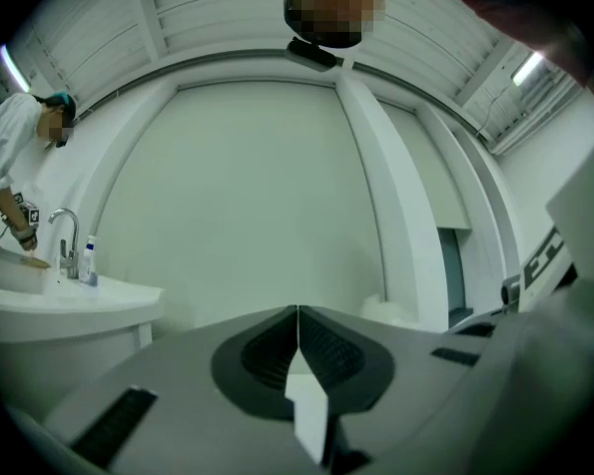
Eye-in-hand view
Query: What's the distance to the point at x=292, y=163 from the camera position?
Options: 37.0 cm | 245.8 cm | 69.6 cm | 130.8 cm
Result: 69.6 cm
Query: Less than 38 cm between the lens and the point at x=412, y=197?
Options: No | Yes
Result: No
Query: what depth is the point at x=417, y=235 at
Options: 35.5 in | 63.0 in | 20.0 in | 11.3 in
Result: 20.0 in
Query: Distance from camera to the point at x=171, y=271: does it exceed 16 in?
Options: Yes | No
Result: Yes
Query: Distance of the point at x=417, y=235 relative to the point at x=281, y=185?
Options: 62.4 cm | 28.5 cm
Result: 62.4 cm
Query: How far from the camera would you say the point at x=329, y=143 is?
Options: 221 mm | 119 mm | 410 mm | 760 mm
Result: 760 mm
